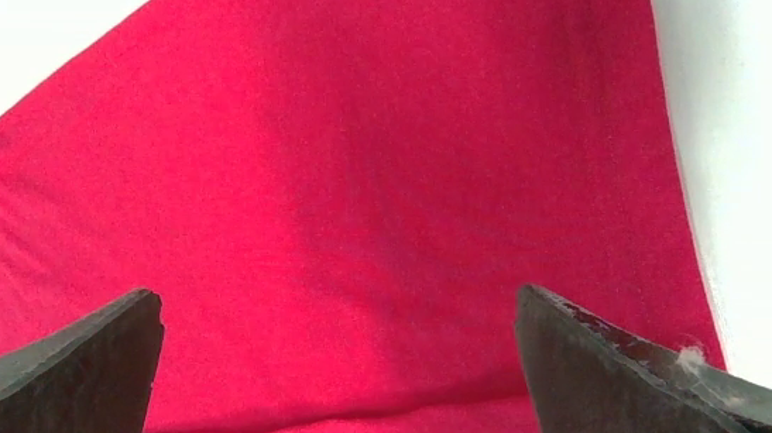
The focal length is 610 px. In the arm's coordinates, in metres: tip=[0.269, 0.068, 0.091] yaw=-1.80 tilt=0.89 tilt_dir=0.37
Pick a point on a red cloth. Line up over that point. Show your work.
Red cloth: pixel (353, 141)
Spot straight below the gripper: (459, 245)
Offset right in the picture: about -0.043 m
Offset up in the picture: about 0.034 m
Picture right, in the arm's axes = (cos(yaw), sin(yaw)) = (cos(-1.80), sin(-1.80)) = (-0.227, -0.974)
Picture up, in the arm's axes = (-sin(yaw), cos(yaw)) = (0.974, -0.227)
Move = offset right * picture right + offset up * picture up = -0.043 * (-0.227, -0.974) + 0.034 * (0.974, -0.227) = (0.043, 0.034) m
New position = tip + move = (0.269, 0.068) + (0.043, 0.034) = (0.312, 0.102) m
Distance to move = sqrt(0.043^2 + 0.034^2) = 0.055 m
Lined up already (within 0.02 m)? 0.055 >= 0.02, so no
